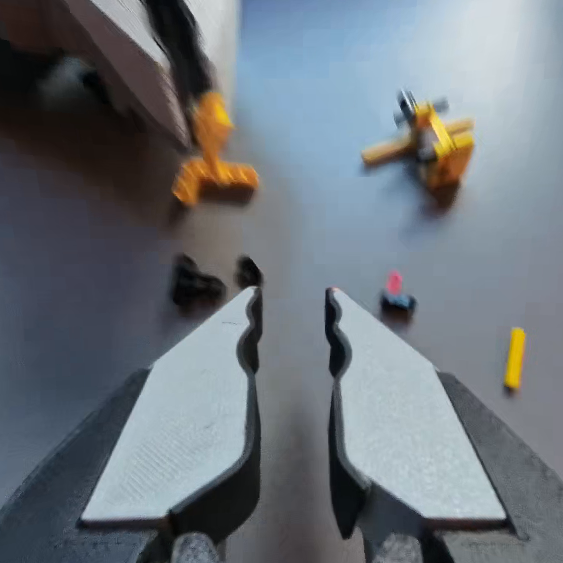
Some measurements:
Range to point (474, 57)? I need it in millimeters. 226 mm
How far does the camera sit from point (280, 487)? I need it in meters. 0.149 m
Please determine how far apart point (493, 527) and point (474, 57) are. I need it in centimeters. 24.1 cm
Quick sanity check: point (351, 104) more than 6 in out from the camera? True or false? True
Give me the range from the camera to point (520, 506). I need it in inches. 2.4 in
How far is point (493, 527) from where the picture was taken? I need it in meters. 0.057 m
